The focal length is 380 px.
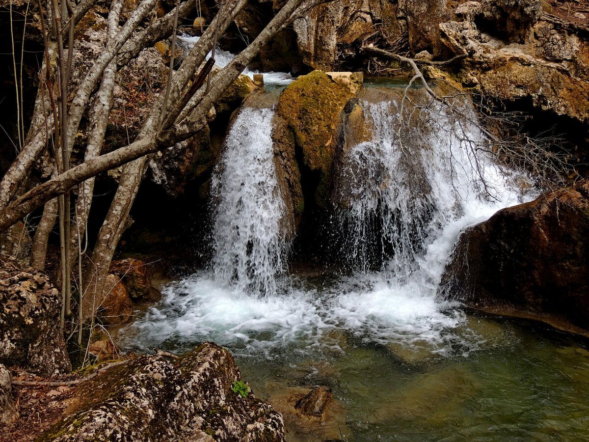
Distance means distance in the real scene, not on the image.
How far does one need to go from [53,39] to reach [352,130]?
499cm

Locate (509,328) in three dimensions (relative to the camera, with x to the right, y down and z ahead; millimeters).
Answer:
(3048, 1522, 5434)

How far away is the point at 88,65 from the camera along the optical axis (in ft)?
18.8

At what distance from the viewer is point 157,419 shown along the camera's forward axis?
1822mm

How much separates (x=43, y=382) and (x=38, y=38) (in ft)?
17.5

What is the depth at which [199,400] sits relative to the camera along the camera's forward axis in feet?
6.81

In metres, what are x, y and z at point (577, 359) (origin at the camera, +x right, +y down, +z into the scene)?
(3.49, 1.71, 4.72)

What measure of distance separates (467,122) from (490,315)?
4.70m

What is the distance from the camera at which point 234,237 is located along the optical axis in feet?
24.2

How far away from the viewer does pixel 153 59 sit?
268 inches

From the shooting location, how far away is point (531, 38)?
952 cm

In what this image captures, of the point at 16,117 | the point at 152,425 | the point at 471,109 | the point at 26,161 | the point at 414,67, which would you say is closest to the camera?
the point at 152,425

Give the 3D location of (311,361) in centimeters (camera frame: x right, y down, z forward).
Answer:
(22, 179, 488)

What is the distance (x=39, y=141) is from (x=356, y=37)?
400 inches

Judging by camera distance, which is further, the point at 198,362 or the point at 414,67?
the point at 414,67

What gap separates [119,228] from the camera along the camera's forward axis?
4.21m

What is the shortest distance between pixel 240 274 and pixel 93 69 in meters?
4.33

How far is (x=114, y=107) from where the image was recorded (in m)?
6.25

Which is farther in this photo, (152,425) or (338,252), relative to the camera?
(338,252)

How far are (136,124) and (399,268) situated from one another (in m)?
5.17

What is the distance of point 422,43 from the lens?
35.3 ft

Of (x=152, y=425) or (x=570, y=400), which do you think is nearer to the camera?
(x=152, y=425)

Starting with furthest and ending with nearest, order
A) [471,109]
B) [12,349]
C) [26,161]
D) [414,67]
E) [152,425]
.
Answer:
1. [471,109]
2. [414,67]
3. [26,161]
4. [12,349]
5. [152,425]
